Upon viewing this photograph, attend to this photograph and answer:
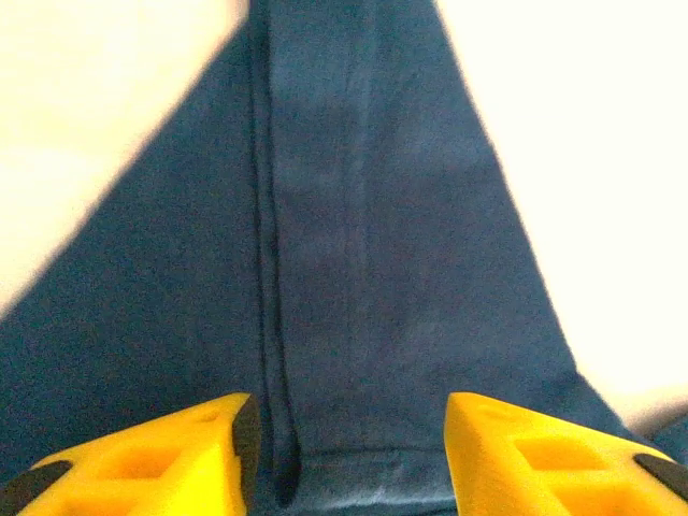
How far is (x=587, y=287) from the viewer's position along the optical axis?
0.493ft

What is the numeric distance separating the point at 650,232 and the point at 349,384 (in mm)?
132

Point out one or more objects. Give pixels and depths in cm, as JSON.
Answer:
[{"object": "sleeve", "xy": [366, 269], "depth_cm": 11.7}]

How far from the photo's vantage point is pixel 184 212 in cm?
9.8

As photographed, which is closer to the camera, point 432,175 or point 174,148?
point 174,148

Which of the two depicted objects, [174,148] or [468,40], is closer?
[174,148]

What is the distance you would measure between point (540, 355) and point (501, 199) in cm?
5.5

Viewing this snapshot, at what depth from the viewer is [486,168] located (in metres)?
0.13

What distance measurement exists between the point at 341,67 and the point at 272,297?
0.205ft

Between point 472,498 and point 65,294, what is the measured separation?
9.2cm

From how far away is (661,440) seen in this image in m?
0.17

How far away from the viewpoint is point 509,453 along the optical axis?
65 millimetres

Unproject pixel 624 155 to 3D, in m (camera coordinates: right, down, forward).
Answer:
(0.102, -0.037, 0.153)

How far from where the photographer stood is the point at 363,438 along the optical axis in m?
0.12

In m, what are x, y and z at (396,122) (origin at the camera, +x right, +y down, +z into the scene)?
(0.014, -0.038, 0.117)

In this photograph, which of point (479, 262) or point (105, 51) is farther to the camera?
point (479, 262)

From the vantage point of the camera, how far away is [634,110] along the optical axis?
0.15 m

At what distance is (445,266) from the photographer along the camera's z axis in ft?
0.42
